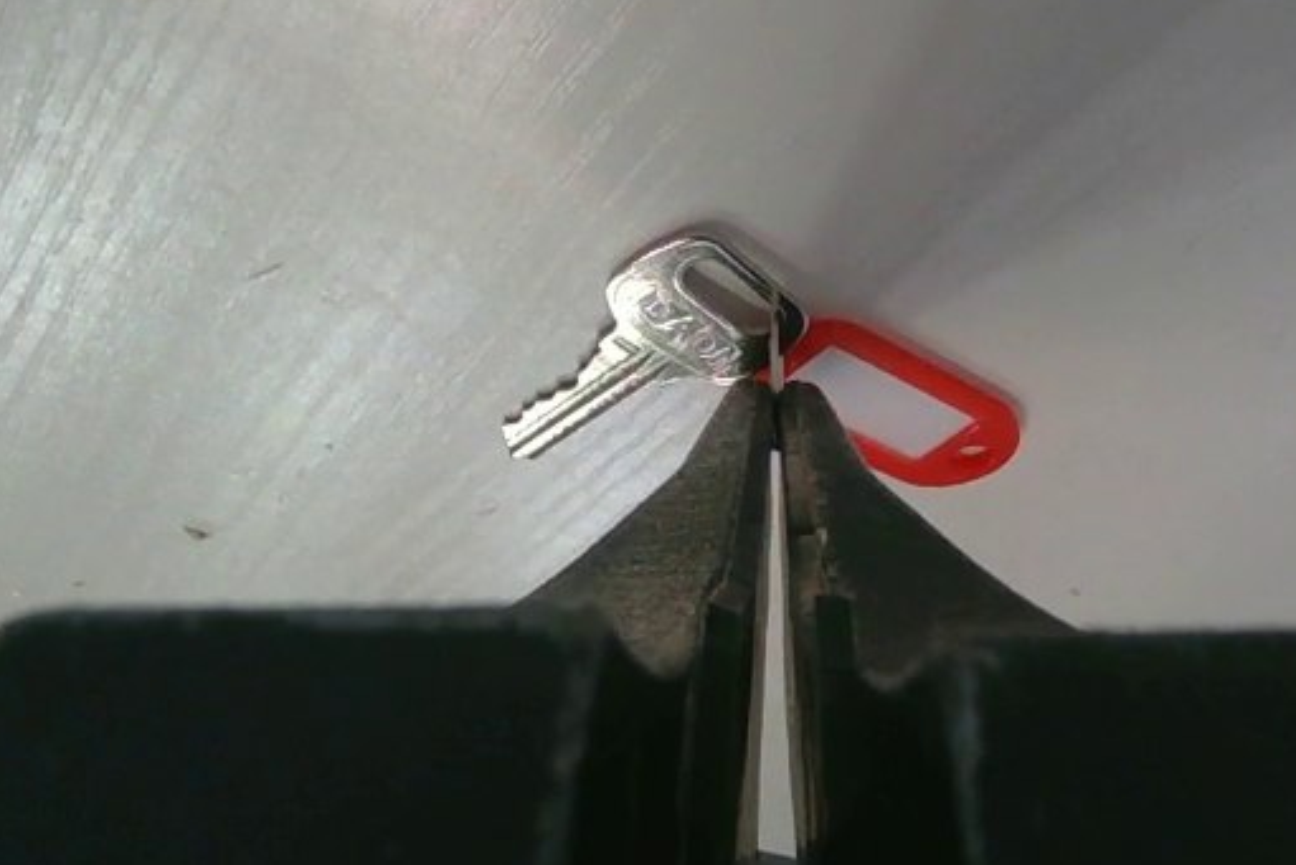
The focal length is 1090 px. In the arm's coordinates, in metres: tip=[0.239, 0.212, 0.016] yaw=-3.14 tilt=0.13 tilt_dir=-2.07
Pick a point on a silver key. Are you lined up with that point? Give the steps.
Silver key: at (648, 338)
Spot straight below the gripper: (769, 356)
Error right in the image ~ -0.016 m
Error up in the image ~ 0.005 m
Image right, in the arm's axes = (cos(yaw), sin(yaw)) = (cos(-3.14), sin(-3.14)) = (-1.000, -0.002)
Image up, in the arm's axes = (-sin(yaw), cos(yaw)) = (0.002, -1.000)
Move = error right * image right + error up * image up = -0.016 * (-1.000, -0.002) + 0.005 * (0.002, -1.000) = (0.016, -0.005) m
Target = tip + move = (0.239, 0.212) + (0.016, -0.005) = (0.255, 0.207) m
Length of the move = sqrt(0.016**2 + (-0.005)**2) = 0.017 m
Lined up (within 0.02 m)? 0.017 < 0.02, so yes
